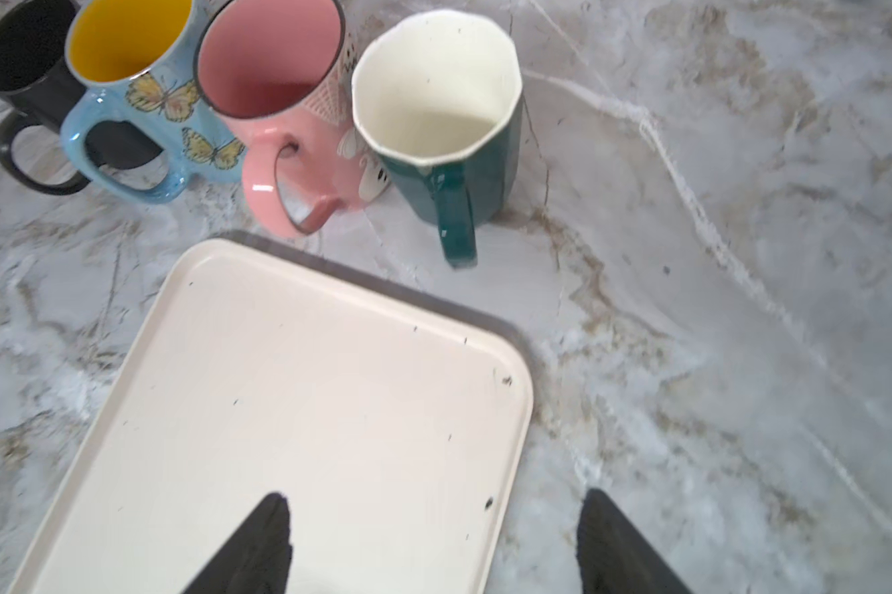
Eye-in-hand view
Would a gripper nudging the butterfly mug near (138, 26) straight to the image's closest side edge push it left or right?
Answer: left
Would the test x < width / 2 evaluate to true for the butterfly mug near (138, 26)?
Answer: yes
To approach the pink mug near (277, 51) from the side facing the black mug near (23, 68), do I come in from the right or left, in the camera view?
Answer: left
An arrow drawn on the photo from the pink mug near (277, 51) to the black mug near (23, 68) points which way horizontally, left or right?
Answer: left
